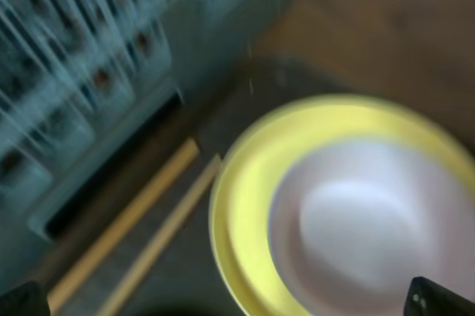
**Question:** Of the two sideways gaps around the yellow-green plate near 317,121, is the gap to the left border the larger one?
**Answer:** Yes.

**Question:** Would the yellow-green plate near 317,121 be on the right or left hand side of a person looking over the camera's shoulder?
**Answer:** Right.

